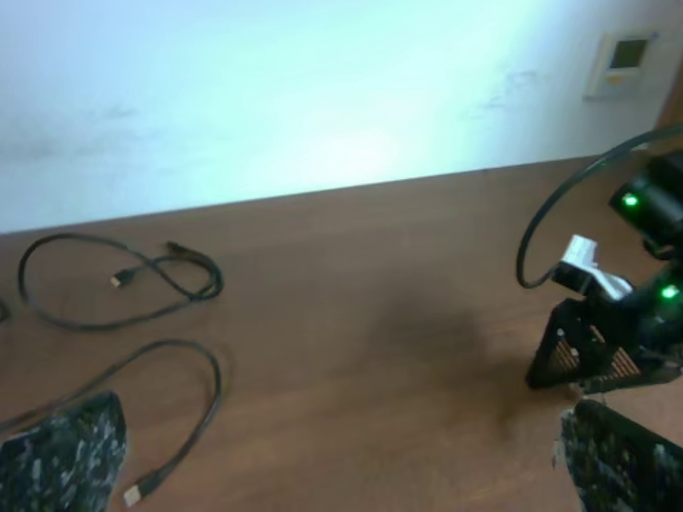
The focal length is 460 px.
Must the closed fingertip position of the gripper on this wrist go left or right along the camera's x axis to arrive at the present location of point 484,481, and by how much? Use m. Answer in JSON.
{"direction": "right", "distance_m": 0.129}

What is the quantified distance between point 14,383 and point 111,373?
98 mm

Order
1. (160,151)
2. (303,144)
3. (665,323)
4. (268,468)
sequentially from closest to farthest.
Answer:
(665,323), (268,468), (160,151), (303,144)

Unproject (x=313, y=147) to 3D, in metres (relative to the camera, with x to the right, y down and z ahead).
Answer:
(-0.048, -0.190, 0.808)

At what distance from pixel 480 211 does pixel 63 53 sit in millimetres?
676

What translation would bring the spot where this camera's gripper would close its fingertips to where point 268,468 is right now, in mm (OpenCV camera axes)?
(-69, 161, 327)

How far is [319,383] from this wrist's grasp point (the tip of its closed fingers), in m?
0.42

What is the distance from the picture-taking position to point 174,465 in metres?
0.42

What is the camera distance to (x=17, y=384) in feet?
1.63

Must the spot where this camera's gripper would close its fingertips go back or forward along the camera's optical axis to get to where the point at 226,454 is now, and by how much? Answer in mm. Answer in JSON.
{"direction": "forward", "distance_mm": 339}

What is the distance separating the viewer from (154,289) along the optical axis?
0.63 m

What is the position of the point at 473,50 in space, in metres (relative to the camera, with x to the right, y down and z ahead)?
(0.232, -0.362, 0.803)

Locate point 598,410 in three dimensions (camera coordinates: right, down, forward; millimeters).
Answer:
(49, 29, 86)

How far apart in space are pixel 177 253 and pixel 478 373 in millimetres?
456

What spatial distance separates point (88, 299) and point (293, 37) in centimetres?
47.5

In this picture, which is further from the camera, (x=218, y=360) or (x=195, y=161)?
(x=195, y=161)

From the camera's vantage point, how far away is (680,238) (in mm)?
359

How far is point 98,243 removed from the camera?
0.71 metres

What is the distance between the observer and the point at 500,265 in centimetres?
68.6

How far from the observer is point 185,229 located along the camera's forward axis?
0.75 meters

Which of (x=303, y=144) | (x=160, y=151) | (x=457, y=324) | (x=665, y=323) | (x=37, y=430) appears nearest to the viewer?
(x=37, y=430)

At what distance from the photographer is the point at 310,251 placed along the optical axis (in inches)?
27.83

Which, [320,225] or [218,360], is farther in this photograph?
[320,225]

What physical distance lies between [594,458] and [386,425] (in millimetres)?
399

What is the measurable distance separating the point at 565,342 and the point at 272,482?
289 millimetres

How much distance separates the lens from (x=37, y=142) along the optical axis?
0.67 meters
